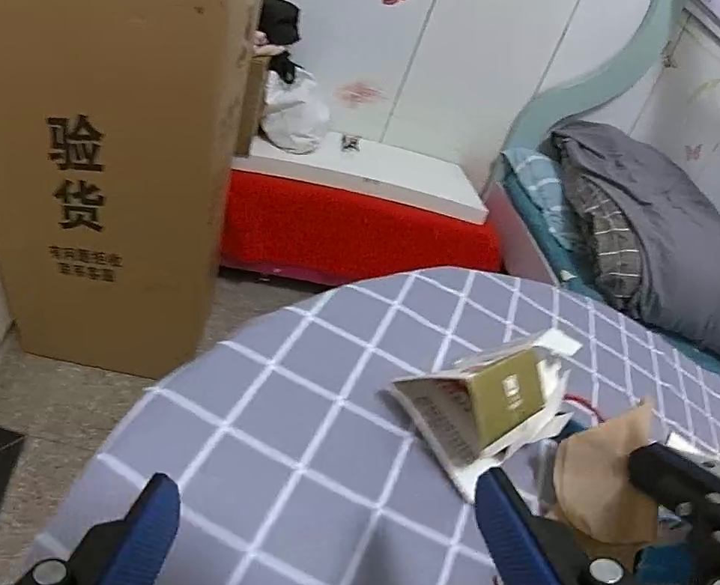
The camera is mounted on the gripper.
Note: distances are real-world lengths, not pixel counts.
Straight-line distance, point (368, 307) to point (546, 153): 132cm.
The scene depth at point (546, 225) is 118cm.
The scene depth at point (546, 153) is 133cm.
